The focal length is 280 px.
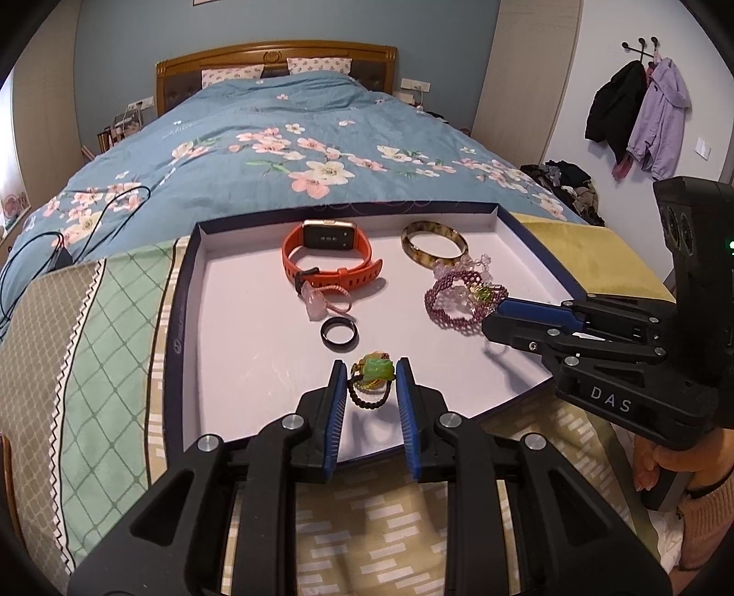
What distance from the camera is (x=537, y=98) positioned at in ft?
4.537

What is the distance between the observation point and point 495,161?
32.52 inches

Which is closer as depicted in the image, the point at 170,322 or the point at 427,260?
the point at 170,322

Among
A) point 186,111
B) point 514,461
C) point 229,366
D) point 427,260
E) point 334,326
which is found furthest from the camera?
point 186,111

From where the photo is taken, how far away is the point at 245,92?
1.226 meters

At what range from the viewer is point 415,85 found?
182.0 centimetres

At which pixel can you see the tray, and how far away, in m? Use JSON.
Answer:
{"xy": [184, 294], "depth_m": 0.148}

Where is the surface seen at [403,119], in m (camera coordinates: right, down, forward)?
(0.150, -0.787, 1.079)

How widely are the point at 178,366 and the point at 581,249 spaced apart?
1.463ft

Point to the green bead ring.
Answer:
[373,374]

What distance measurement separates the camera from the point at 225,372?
14.2 centimetres

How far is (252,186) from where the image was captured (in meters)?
0.395

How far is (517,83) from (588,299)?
235.7 cm

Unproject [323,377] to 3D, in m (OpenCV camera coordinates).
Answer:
(-0.026, 0.045, 0.150)

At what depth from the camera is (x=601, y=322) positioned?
0.427 ft

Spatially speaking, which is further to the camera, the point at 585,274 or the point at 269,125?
the point at 269,125

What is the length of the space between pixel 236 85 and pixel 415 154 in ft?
4.554

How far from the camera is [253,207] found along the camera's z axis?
379 mm

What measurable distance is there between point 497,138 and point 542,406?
244.1cm
